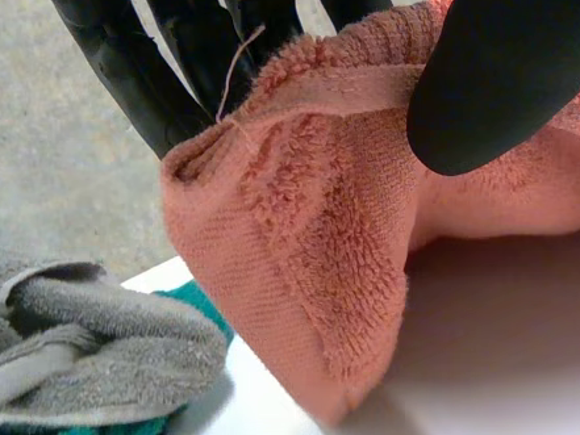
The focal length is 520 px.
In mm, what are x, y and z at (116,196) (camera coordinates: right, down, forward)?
(-206, -26, 627)

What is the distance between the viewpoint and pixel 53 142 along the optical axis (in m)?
0.598

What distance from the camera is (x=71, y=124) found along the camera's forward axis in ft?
1.953

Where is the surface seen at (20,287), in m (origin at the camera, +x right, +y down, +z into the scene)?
(-0.155, 0.040, 0.308)

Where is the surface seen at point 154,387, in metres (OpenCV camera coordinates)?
(-0.066, 0.083, 0.264)

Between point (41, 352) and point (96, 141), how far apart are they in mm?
395

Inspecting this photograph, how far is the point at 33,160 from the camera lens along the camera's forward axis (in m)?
0.600

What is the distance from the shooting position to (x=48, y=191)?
2.010 feet

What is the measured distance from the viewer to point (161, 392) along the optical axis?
0.263 m

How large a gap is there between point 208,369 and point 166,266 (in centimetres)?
36.4

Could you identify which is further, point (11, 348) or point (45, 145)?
point (45, 145)

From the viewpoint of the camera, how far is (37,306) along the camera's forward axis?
0.305 m

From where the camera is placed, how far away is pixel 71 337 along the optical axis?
0.288 meters

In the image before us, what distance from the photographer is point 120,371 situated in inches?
10.38

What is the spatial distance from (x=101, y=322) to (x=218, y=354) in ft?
0.228

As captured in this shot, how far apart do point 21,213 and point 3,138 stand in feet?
0.289

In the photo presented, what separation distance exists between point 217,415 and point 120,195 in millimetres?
393

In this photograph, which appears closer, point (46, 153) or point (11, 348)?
point (11, 348)

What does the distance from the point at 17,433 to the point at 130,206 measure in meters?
0.439

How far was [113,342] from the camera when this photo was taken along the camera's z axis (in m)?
0.298

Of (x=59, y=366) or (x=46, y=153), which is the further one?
(x=46, y=153)
